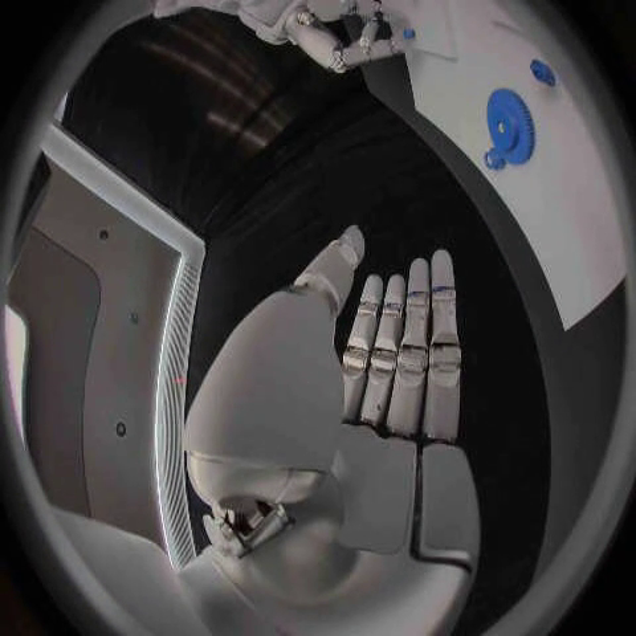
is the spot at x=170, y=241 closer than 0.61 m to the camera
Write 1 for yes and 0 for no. 0
